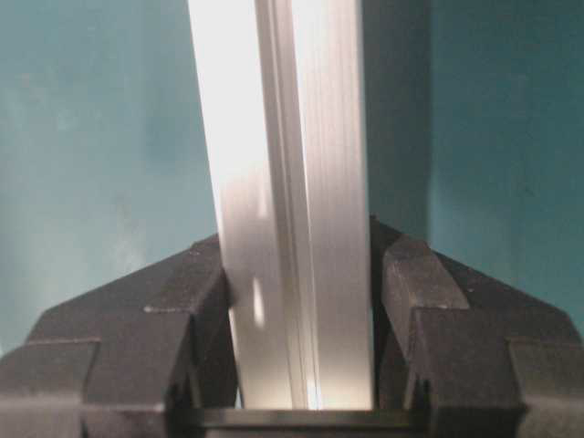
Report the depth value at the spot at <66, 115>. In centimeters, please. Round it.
The spot at <66, 115> sits about 18 cm away.

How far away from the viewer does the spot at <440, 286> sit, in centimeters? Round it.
The camera is 10 cm from the spot at <440, 286>.

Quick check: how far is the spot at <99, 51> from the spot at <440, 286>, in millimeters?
It comes to 125 mm.

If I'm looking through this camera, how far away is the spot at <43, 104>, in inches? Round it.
The camera is 7 in from the spot at <43, 104>.

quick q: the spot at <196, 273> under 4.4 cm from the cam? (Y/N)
N

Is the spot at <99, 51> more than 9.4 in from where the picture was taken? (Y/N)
N

